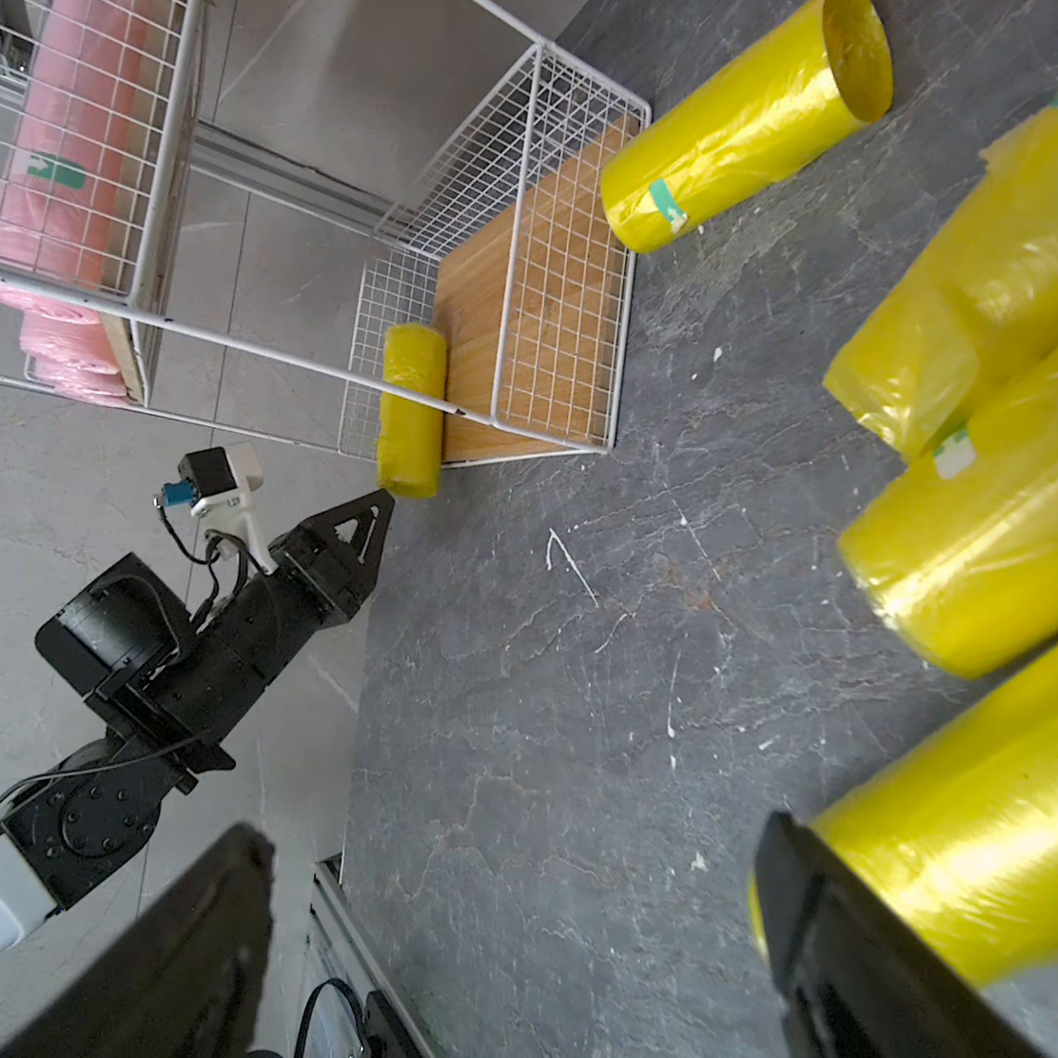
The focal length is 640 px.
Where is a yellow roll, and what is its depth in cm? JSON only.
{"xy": [804, 88], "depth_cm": 24.0}
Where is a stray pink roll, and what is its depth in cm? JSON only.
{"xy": [94, 37], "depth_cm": 27.1}
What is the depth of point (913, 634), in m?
0.18
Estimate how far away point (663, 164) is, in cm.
30.1
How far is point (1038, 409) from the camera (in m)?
0.15
